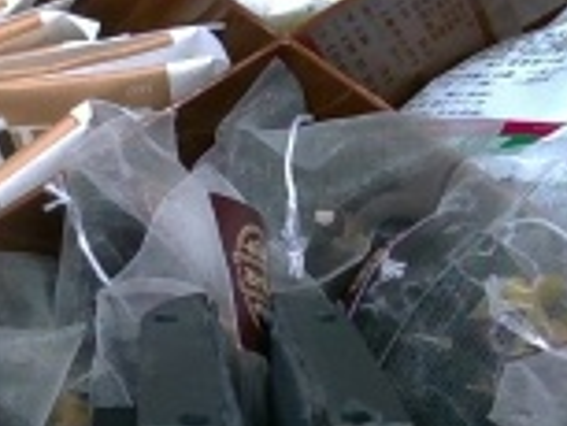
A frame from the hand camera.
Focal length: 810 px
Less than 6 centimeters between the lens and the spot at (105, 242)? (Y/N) N
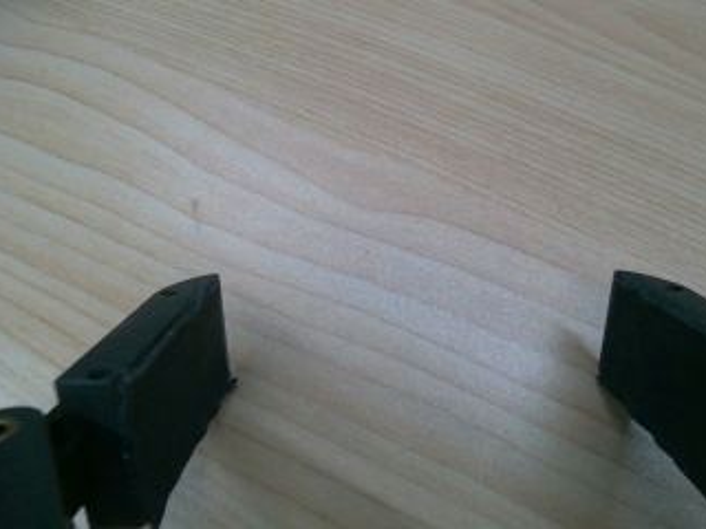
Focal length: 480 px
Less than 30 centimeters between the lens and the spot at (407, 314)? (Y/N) Y
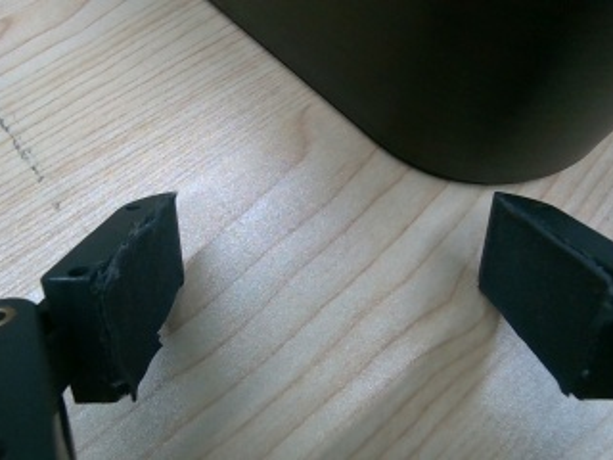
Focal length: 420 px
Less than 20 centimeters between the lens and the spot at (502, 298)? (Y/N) Y
